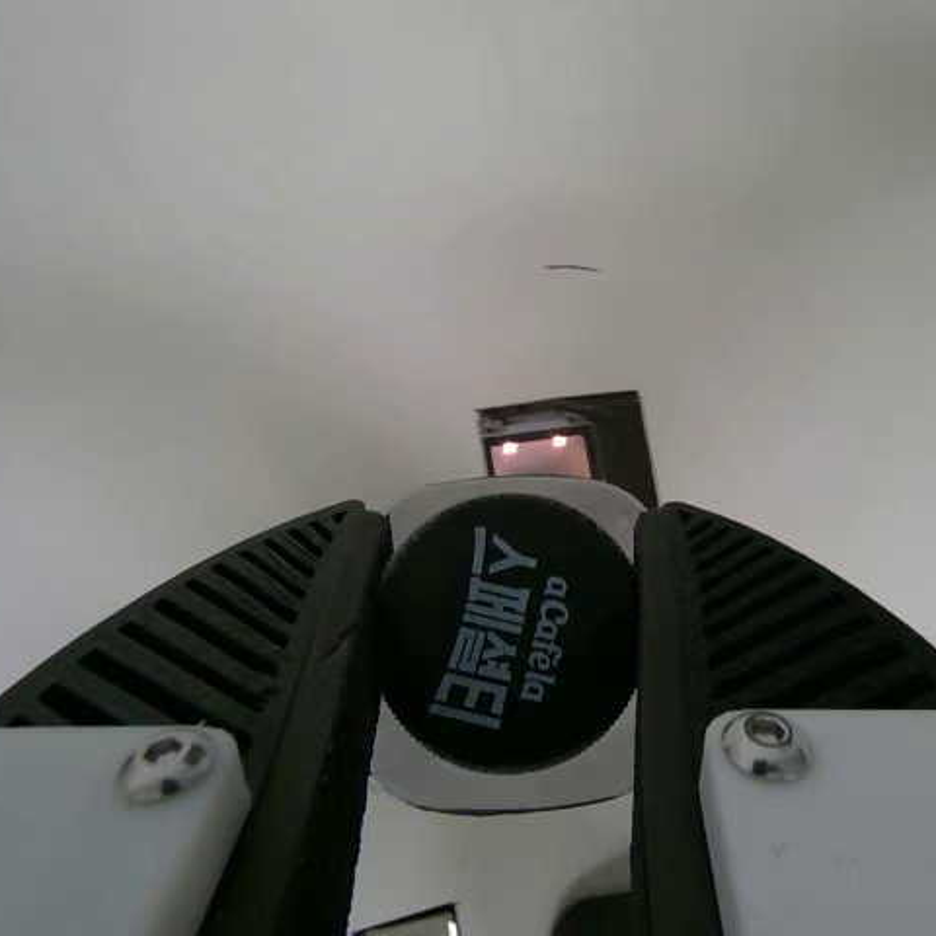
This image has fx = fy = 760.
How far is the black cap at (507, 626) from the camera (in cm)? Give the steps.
Real size ≈ 3.8 cm
Opposite edges: (507, 494), (507, 771)
Apparent size = 771 - 494 = 277 px
Depth = focal length · real size / apparent size = 760 · 3.8 / 277 = 10.4 cm
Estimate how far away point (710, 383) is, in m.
0.330
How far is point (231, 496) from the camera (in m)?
0.282
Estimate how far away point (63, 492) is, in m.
0.270
